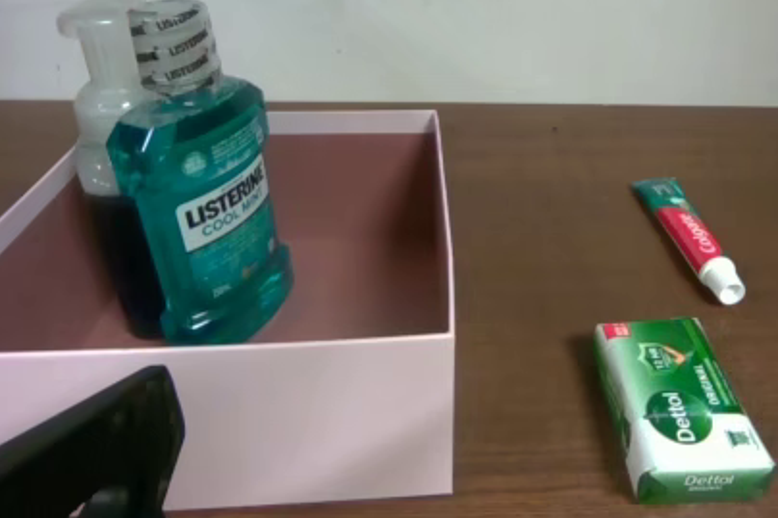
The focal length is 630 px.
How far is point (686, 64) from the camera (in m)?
0.630
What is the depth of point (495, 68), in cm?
61.9
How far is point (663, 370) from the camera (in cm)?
29.0
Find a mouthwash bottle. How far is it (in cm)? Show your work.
Location: (187, 137)
Endpoints: (120, 184), (262, 160)
Span in pixels = sqrt((262 - 120)^2 + (184 - 160)^2) = 144 px
Real span ≈ 6.1 cm
Distance from the camera = focal length * real span / span in pixels = 630 * 6.1 / 144 = 26.7 cm
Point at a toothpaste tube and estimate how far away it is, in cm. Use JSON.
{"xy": [659, 191], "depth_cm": 46.3}
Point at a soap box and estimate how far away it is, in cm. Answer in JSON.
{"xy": [692, 445], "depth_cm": 25.5}
